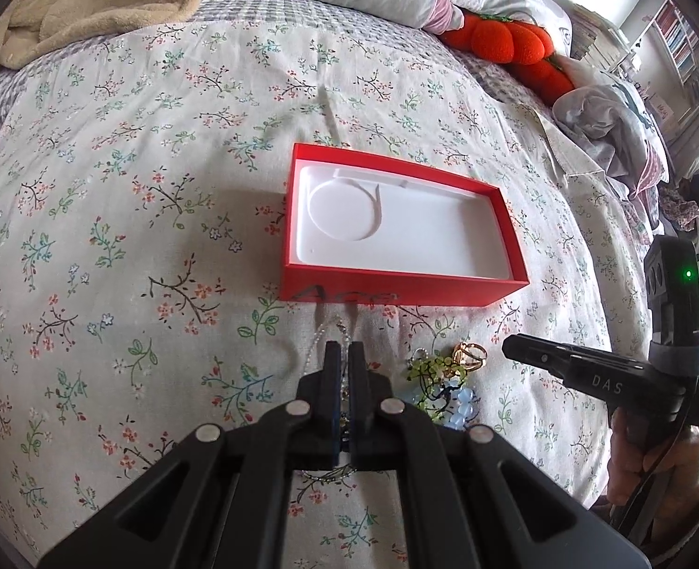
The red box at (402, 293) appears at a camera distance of 18.7 cm.
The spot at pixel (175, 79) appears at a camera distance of 24.6 cm.
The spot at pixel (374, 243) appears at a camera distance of 18.8 cm.
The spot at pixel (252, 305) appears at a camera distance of 18.4 cm.
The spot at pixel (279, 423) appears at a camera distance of 7.1 cm.
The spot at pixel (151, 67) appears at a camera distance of 22.6 cm.
